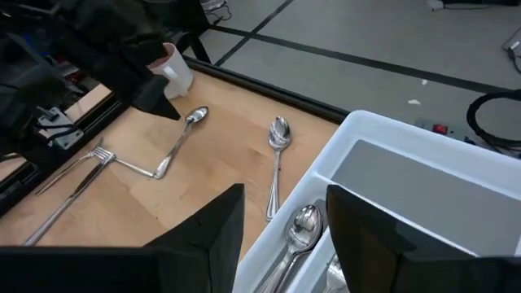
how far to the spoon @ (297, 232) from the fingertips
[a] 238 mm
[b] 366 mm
a
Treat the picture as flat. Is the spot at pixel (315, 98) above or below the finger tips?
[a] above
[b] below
a
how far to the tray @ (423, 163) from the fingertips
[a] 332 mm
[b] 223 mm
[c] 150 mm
a
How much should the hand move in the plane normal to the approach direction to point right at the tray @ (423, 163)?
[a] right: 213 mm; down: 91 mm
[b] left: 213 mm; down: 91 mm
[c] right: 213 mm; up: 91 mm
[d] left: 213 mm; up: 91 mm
a
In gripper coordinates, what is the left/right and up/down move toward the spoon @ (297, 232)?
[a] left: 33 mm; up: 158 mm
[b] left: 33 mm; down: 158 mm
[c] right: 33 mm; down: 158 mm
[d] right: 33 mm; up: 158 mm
c
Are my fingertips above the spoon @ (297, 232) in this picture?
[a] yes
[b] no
a
